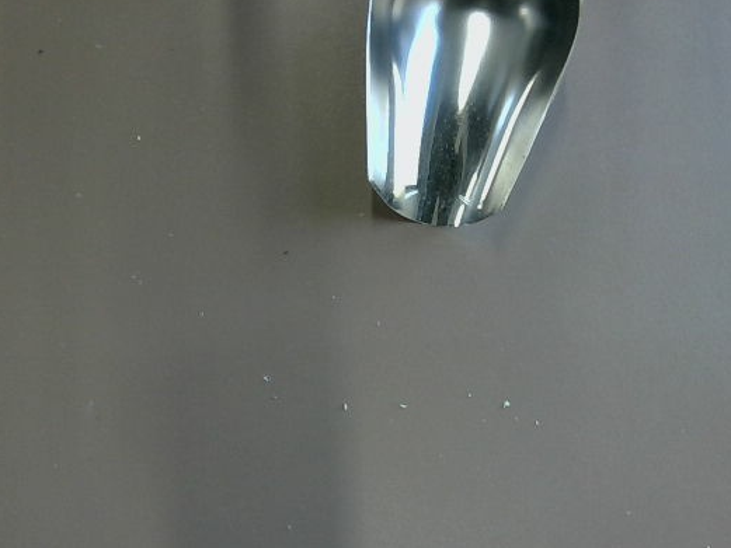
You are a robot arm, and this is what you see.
camera to the surface at (618, 489) distance pls
(in inches) Leave out the unit. 12.5
What's the z-distance of the surface at (424, 201) from the camera (inches)? Leave out the unit. 12.5
Say how far the surface at (618, 489) is from the surface at (615, 56). (in inches) Leave out the unit. 8.7
Let me know the depth of the surface at (69, 170). (in inches) Leave out the unit. 13.5
What's the camera's distance to the surface at (462, 38) (inches)? Leave out the unit. 12.1
how far away is the surface at (615, 56) from the camera in this shot
(in inches) Leave out the unit. 12.8
